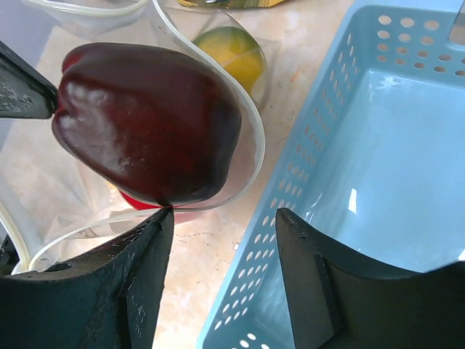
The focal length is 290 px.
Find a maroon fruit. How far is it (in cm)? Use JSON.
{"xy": [146, 114], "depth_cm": 11.6}
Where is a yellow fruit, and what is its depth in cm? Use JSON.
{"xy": [229, 45], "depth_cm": 22.6}
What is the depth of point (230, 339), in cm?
23.1
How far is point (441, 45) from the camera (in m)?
0.20
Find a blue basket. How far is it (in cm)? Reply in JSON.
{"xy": [370, 169], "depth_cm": 25.0}
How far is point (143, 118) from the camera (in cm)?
11.6
